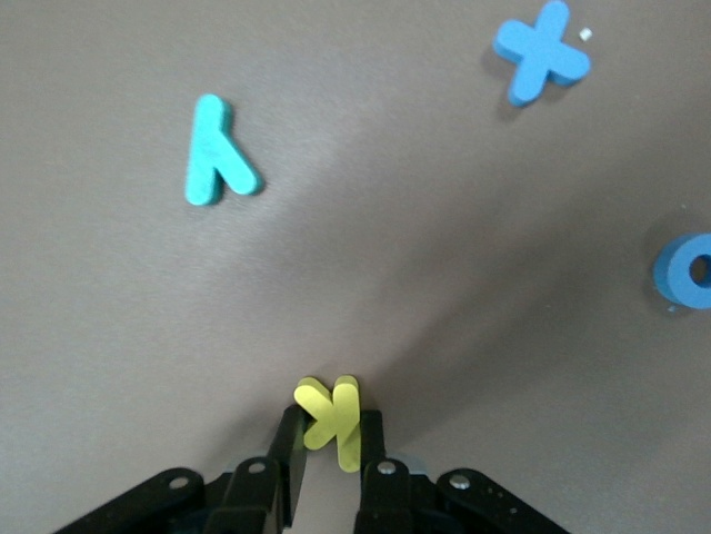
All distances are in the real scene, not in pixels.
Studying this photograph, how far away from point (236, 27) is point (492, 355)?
0.139 metres

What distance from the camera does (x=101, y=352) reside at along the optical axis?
0.505 feet

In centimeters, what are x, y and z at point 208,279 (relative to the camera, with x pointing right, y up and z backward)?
(-5.2, -0.3, -15.0)

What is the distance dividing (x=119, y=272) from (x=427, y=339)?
0.110m

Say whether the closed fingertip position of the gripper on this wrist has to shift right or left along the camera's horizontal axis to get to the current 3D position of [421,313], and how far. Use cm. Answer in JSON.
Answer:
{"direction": "right", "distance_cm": 3.2}

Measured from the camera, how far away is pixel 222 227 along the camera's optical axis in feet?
0.482

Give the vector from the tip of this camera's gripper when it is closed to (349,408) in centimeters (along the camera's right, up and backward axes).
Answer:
(0.7, 1.5, 1.6)

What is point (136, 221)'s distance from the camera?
0.483 feet

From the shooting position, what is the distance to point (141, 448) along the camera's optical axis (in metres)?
0.158

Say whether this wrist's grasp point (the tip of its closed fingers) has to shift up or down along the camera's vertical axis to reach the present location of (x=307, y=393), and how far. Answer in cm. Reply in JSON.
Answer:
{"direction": "up", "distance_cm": 2.1}

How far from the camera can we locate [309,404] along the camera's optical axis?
148 millimetres

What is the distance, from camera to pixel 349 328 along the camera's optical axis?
15.1 cm

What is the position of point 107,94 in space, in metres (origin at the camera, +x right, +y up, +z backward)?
(-0.084, 0.059, -0.142)

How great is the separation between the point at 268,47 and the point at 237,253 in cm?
6.8

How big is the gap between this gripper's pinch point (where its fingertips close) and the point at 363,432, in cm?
2.7

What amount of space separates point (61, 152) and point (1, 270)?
0.048 metres

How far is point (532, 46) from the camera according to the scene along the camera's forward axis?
5.20 inches

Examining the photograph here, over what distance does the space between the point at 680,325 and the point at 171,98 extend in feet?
0.622

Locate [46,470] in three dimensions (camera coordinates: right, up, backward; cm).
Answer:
(-11.8, -7.4, -16.1)

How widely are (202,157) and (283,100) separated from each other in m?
0.032

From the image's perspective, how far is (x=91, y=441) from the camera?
15.8cm

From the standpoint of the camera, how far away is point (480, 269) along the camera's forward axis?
0.147 m
